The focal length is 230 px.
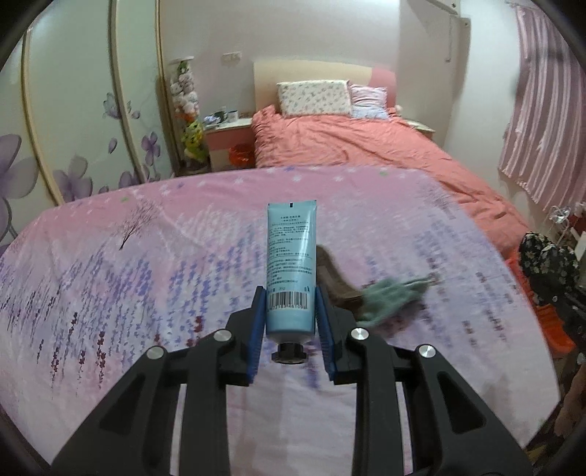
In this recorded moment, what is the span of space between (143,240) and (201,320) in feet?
0.586

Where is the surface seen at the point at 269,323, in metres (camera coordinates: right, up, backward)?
(-0.011, -0.040, -0.101)

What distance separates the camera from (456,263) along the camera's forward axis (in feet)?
0.866

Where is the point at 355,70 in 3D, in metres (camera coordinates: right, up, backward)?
(0.623, 1.648, -1.690)

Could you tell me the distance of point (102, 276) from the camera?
23.8 cm

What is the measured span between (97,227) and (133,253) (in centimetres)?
15.7

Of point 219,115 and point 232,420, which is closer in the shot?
point 232,420

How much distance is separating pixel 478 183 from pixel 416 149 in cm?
50.6

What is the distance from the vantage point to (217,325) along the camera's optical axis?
206mm

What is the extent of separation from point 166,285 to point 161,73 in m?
2.194

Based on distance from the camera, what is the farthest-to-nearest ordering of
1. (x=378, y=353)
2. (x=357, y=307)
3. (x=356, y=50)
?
(x=356, y=50) → (x=357, y=307) → (x=378, y=353)

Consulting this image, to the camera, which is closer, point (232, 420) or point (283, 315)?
point (283, 315)

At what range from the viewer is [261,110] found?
171.8 cm

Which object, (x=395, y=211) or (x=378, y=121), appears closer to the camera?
(x=395, y=211)

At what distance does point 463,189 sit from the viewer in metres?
0.945

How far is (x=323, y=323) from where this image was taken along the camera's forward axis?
89 mm

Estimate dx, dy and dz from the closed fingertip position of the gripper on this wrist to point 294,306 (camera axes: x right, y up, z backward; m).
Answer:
(0.002, 0.003, 0.029)

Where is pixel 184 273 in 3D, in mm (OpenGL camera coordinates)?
(-131, -42, -252)

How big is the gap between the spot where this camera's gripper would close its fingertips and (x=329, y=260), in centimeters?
13.4

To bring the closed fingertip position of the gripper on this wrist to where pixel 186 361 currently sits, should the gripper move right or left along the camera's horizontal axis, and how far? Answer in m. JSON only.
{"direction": "left", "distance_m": 0.037}

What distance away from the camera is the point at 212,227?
31.2 centimetres

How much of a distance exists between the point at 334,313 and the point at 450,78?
3.344m

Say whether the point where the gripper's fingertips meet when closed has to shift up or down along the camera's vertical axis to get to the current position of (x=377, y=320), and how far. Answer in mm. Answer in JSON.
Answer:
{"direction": "down", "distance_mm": 40}

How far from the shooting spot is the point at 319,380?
169 mm

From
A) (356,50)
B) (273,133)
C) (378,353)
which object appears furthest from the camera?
(356,50)

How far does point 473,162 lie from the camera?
6.620 feet

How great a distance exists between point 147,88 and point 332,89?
160.5cm
